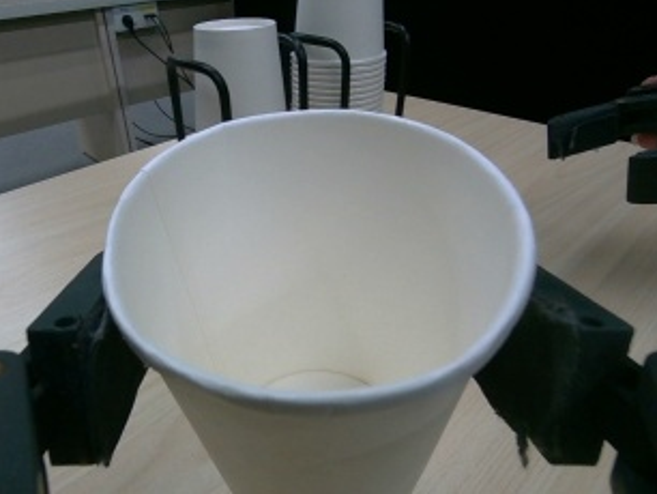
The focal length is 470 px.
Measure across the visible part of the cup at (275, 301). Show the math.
Physical span ~ 5.6 cm
Edge pixels: (108, 301), (527, 301)
Span in pixels = 527 - 108 = 419 px
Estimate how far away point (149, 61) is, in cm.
173.8
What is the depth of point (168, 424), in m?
0.215
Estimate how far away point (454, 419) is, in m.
0.210
